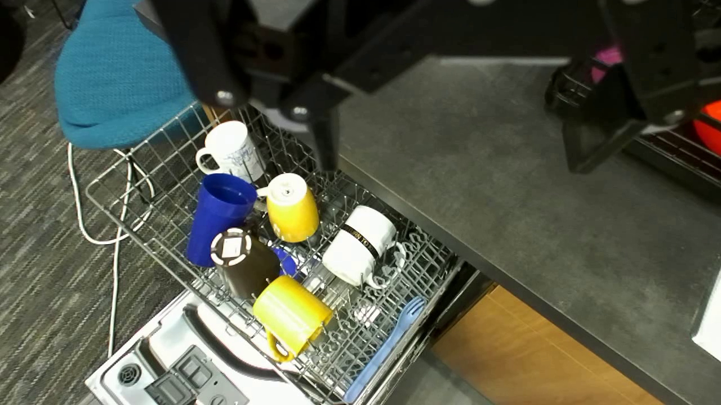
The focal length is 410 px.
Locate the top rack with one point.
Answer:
[350, 331]

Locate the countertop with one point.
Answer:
[524, 186]

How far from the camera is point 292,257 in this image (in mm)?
567
